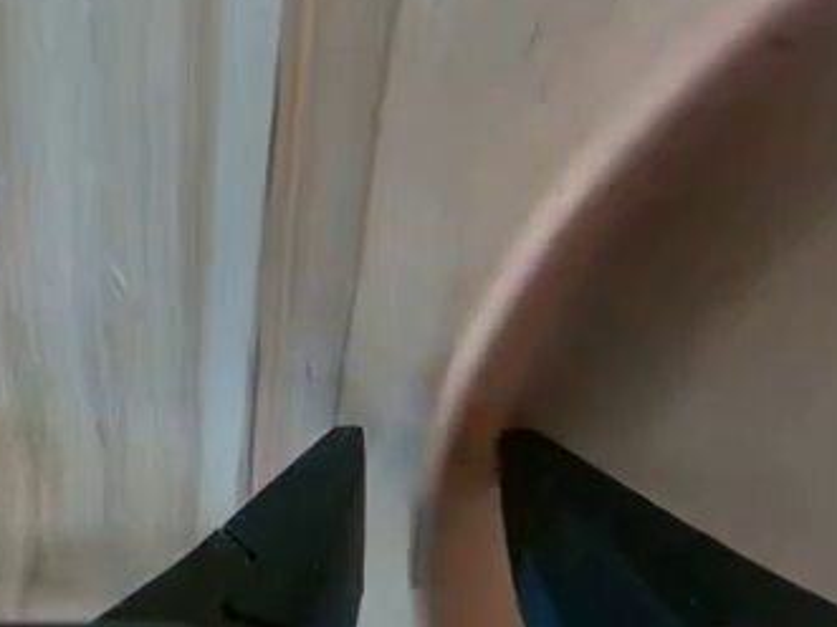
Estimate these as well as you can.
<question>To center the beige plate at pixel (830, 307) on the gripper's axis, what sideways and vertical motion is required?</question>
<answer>The offset is 0.048 m right and 0.022 m up.</answer>
